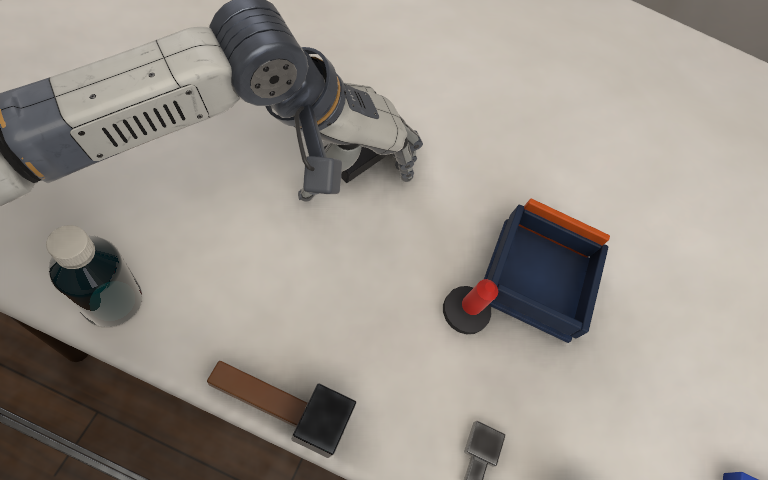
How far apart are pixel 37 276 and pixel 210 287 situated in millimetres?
158

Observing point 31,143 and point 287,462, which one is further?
point 287,462

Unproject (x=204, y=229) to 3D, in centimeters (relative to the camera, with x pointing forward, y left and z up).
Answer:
(56.2, 18.8, 1.1)

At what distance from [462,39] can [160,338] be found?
556 mm

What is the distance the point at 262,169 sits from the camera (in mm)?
607

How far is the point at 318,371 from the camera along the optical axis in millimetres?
520

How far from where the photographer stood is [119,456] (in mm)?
1137

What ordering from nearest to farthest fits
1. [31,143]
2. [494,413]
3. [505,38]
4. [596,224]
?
[31,143] → [494,413] → [596,224] → [505,38]

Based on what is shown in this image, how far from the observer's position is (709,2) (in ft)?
6.106

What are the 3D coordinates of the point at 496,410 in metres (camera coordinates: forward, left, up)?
(0.536, -0.112, -0.170)

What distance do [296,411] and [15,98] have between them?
32.3 centimetres

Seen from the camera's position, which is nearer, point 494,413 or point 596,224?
point 494,413

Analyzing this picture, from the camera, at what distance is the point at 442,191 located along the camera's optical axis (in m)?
0.640

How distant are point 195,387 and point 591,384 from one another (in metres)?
0.400

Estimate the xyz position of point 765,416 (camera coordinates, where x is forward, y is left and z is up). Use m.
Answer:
(0.590, -0.419, -0.194)

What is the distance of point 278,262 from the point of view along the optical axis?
1.842ft

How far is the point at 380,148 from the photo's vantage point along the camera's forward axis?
1.693 feet

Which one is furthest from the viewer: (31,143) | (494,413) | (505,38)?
(505,38)

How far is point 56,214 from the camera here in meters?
0.539

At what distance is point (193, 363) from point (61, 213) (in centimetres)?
20.8

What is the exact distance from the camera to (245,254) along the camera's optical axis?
0.558 metres

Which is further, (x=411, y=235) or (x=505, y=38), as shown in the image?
(x=505, y=38)

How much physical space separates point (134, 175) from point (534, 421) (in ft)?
1.602
